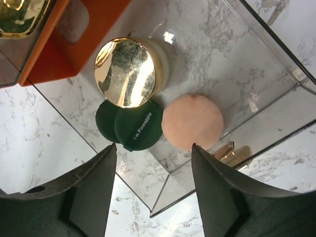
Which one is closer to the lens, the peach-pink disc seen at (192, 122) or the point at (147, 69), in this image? The point at (147, 69) is nearer.
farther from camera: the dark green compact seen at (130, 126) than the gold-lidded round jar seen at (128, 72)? Yes
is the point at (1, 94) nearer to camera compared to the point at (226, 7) No
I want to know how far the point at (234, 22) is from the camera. 17.2 centimeters from the camera.
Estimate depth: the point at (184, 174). Roughly 23.3 centimeters from the viewpoint.
